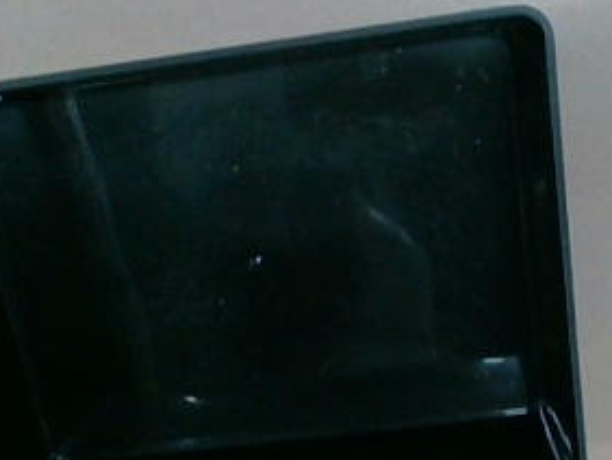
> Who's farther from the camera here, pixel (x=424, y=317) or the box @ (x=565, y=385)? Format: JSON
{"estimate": "pixel (x=424, y=317)"}
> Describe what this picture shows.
The picture looks at a shiny black object, like a tray, with a rounded corner and a few bright reflections, against a light pinkish-grey background.
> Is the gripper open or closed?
No gripper fingers are clearly visible, so it isn't possible to tell.
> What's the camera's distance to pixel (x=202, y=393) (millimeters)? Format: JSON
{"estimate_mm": 510}
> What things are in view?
A dark, glossy, tray-like object with a raised rim and a pale surface around it.
